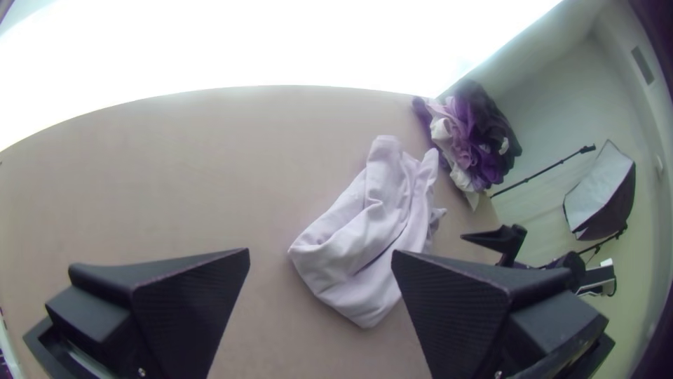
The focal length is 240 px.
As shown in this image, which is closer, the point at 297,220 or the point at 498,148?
the point at 297,220

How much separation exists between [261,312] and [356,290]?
122mm

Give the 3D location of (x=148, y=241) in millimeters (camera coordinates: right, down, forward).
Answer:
(-196, 54, 224)

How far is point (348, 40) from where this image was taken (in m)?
0.52

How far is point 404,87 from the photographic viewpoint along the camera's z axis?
656 millimetres

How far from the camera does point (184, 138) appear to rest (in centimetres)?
28.8

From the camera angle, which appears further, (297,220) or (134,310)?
(297,220)

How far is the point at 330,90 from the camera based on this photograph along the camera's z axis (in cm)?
46.8

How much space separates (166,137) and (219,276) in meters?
0.28

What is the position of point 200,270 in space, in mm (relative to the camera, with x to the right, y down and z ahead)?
(-38, 24, 67)

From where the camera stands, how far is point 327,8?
16.07 inches

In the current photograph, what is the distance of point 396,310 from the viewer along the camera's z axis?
0.35 m

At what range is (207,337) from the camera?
0.222 ft

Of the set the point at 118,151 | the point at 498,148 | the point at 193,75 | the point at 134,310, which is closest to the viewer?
the point at 134,310

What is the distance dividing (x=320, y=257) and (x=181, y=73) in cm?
36.4

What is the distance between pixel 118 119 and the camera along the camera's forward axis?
24.3cm

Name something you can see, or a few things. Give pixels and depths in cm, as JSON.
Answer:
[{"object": "shirt", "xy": [357, 231], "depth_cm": 29.6}]

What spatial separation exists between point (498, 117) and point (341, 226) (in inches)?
19.67
